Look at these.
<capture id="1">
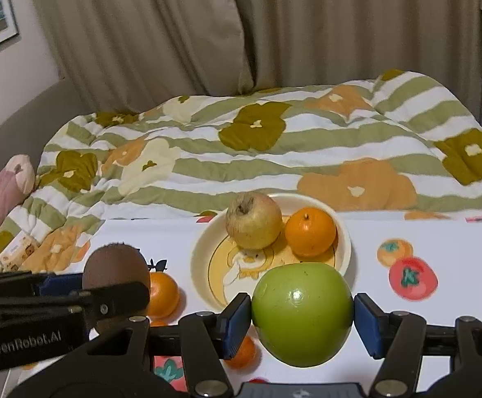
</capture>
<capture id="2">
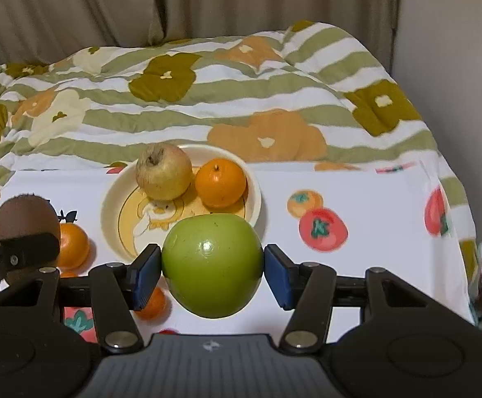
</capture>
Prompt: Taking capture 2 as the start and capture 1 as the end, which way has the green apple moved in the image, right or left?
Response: right

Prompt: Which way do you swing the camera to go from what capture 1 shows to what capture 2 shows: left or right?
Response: right

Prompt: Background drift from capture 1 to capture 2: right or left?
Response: left

